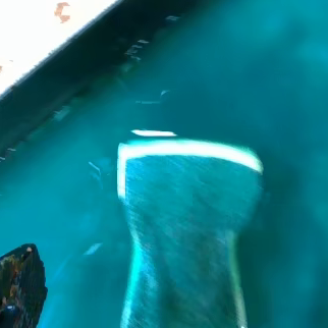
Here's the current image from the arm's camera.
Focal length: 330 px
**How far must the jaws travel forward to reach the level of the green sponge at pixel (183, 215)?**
2.0 inches.

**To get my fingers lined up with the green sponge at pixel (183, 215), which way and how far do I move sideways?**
0.4 inches to the left.

